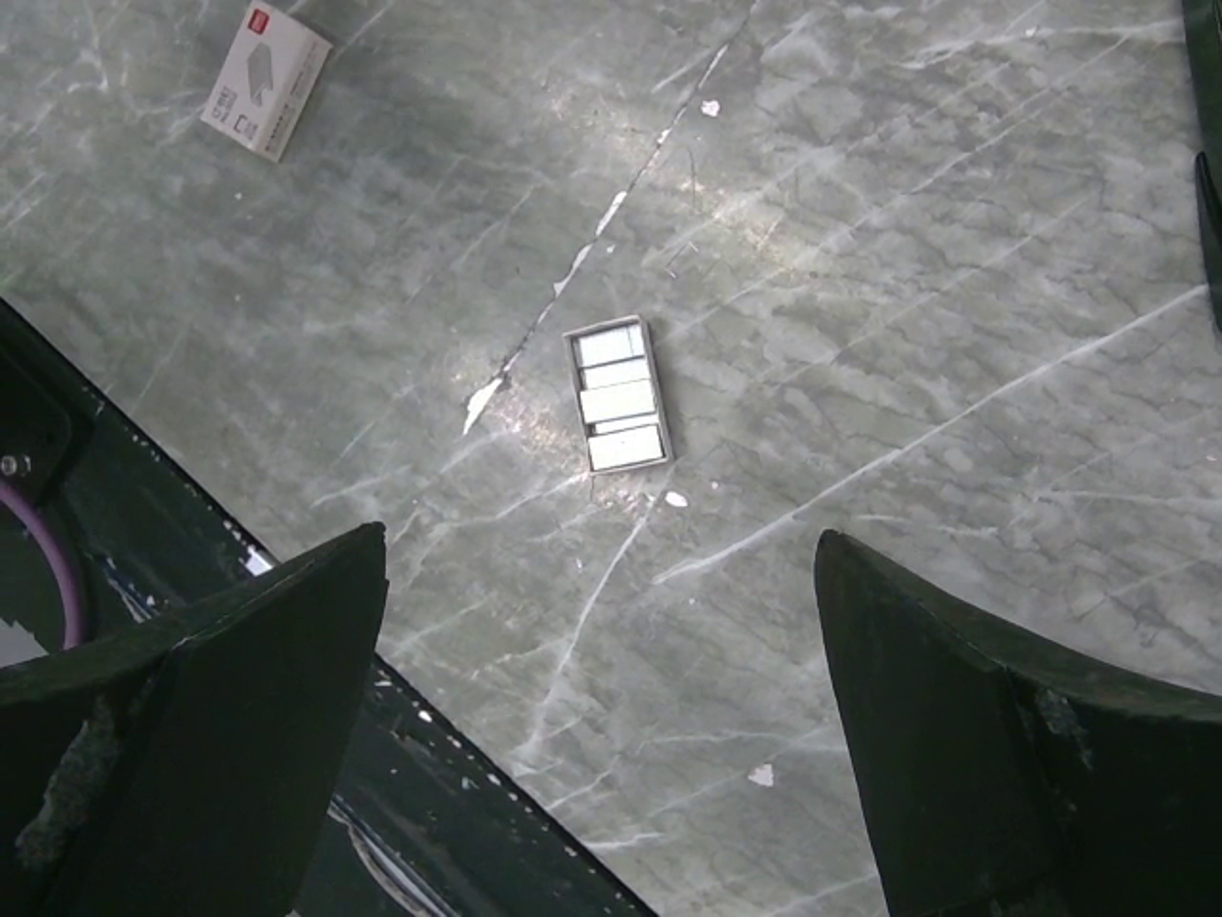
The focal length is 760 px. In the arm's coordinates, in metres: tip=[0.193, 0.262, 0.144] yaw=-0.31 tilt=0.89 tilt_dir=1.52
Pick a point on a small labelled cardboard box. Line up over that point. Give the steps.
Small labelled cardboard box: pixel (273, 62)
Spot straight below the gripper: (722, 496)
Gap right in the image ≈ -0.193 m
Gap up in the image ≈ 0.182 m
Image right, in the arm's axes = (cos(yaw), sin(yaw)) = (cos(-0.31), sin(-0.31)) = (0.952, -0.305)
Image up, in the arm's axes = (-sin(yaw), cos(yaw)) = (0.305, 0.952)
Move = gap right · image right + gap up · image up = -0.193 · (0.952, -0.305) + 0.182 · (0.305, 0.952) = (-0.128, 0.232) m
Goal = tip + move = (0.193, 0.262) + (-0.128, 0.232) = (0.065, 0.494) m
Distance to move = √((-0.128)² + 0.232²) = 0.265 m
Lined up already (within 0.02 m)? 0.265 ≥ 0.02, so no
